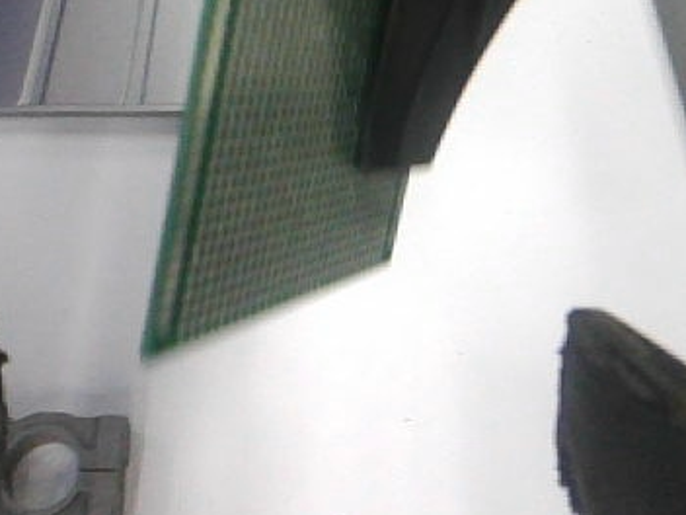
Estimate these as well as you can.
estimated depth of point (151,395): 34 cm
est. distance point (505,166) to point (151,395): 16 cm
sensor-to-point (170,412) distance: 34 cm
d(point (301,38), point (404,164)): 4 cm
